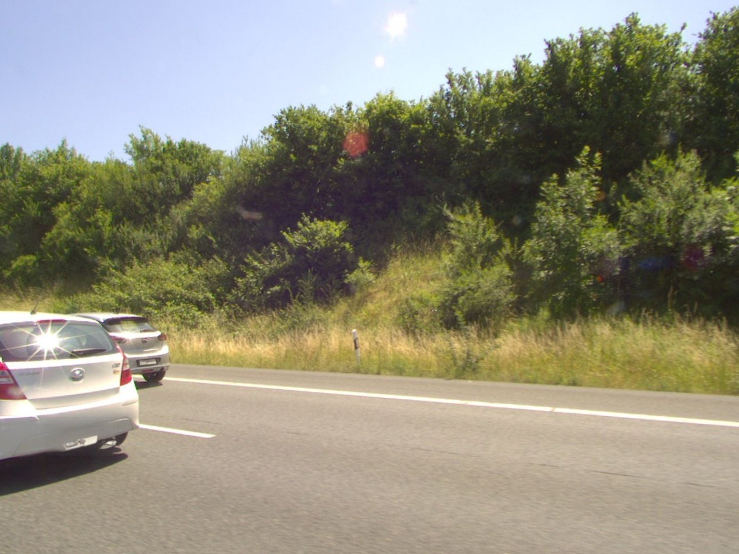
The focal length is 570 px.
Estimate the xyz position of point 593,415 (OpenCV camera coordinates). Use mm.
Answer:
(3119, 1892, 8344)

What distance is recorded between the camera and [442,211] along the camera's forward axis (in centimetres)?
2430

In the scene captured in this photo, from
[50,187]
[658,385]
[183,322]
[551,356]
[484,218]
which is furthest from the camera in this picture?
[50,187]

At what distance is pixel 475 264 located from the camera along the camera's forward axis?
19.2 meters

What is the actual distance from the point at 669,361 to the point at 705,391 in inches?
50.0

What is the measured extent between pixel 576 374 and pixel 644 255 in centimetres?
737

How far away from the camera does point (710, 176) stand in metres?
19.7

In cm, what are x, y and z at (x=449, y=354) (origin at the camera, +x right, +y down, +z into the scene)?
(189, 180, 1389)

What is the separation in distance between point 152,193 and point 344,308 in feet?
58.9

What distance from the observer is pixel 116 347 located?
213 inches

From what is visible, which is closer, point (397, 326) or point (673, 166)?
point (397, 326)

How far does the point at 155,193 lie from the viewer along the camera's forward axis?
3216 cm

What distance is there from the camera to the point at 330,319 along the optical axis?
19.3m

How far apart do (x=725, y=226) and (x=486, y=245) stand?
640cm

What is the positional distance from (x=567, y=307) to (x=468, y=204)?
7.26m

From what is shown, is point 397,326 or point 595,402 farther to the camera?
point 397,326

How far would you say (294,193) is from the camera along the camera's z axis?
2825 centimetres

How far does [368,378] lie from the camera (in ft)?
40.8

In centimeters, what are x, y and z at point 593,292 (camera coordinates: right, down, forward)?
(635, 43, 1719)

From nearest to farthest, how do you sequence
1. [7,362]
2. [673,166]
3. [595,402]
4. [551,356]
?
[7,362], [595,402], [551,356], [673,166]

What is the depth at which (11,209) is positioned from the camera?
38.3 m

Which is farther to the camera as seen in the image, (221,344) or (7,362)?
(221,344)

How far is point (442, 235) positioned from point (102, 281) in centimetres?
1831
